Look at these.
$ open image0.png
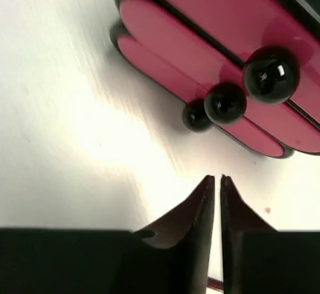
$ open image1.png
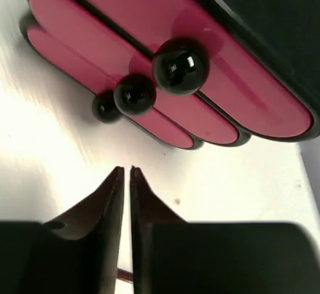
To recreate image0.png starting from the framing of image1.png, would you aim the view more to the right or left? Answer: left
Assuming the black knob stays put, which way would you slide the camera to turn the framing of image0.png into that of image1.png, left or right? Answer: right
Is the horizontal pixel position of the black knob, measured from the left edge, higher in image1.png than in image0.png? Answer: no
